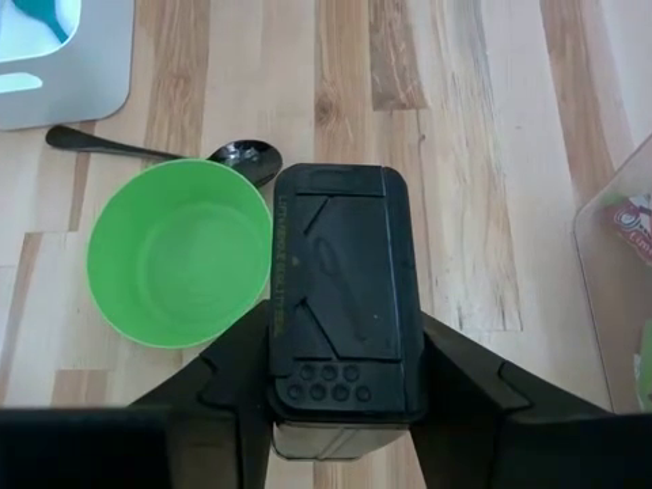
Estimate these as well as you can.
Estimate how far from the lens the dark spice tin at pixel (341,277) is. 8.7 cm, roughly.
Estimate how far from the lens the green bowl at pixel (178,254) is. 30.5 cm, roughly.
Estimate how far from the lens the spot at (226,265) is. 30.1 cm, roughly.
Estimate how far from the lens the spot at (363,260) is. 9.0 cm, roughly.
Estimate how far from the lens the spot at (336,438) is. 8.8 cm, roughly.
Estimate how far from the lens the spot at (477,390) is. 6.7 cm, roughly.
